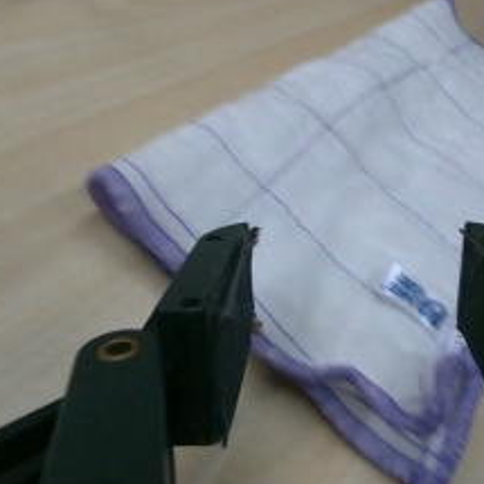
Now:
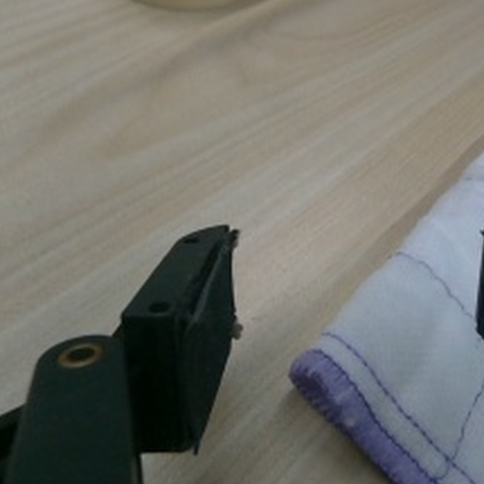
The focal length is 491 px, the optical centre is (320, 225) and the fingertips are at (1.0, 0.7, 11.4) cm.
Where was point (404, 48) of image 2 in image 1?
[240, 9]
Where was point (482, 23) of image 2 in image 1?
[313, 1]
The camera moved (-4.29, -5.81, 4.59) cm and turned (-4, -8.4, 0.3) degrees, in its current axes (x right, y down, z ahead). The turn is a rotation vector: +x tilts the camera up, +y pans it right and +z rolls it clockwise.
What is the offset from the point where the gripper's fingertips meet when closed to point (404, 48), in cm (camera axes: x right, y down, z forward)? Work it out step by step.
Same point in image 1: (240, 9)
Lens distortion: small
Without the rotation = (240, 9) rotated by (4, 8.4, -0.3) degrees = (310, -30)
Parallax in x = 310 − 404 = -94 px
Pixels from centre = 310 − 320 = -10 px
Depth = (focal length × move right − pixels from centre × move ahead) ÷ parallax = (491 × (-4.29) − (-10) × 4.59) ÷ (-94) = (-2106.39 − (-45.9)) ÷ (-94) = -2060.49 ÷ (-94) = 21.9 cm
Right of the camera = (x − centre x) × depth ÷ focal length = (404 − 320) × 21.9 ÷ 491 = 3.7 cm
Down from the camera = (y − centre y) × depth ÷ focal length = (48 − 225) × 21.9 ÷ 491 = -7.9 cm
Offset = (right, down, depth) − fingertips = (3.7, -7.9, 21.9) − (1.0, 0.7, 11.4) = (2.7, -8.6, 10.5) cm
If I closed now, would that point be between the fingertips? no
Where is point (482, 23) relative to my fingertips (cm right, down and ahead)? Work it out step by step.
Same point in image 1: (313, 1)
Lens distortion: small
Without the rotation = (313, 1) rotated by (4, 8.4, -0.3) degrees = (385, -44)
Parallax in x = 385 − 482 = -97 px
Pixels from centre = 385 − 320 = 65 px
Depth = (focal length × move right − pixels from centre × move ahead) ÷ parallax = (491 × (-4.29) − 65 × 4.59) ÷ (-97) = (-2106.39 − 298.35) ÷ (-97) = -2404.74 ÷ (-97) = 24.8 cm
Right of the camera ≈ 8.3 cm
Down from the camera ≈ -10.3 cm
Offset = (right, down, depth) − fingertips = (8.3, -10.3, 24.8) − (1.0, 0.7, 11.4) = (7.3, -11.0, 13.4) cm
If I closed now, would that point be between the fingertips? no
